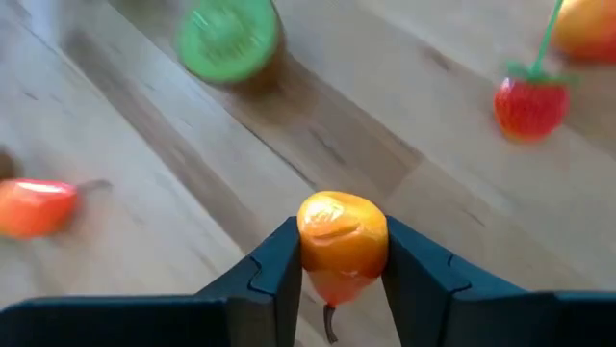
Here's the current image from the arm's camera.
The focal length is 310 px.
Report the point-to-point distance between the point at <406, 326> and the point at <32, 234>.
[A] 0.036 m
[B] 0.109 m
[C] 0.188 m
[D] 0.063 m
C
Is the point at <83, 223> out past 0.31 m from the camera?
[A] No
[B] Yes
A
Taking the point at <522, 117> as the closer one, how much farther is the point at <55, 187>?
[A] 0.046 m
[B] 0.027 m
A
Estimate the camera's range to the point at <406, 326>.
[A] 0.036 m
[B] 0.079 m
B
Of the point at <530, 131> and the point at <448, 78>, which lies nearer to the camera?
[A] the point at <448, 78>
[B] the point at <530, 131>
B
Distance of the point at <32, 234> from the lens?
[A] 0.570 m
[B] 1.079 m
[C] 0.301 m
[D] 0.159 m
D
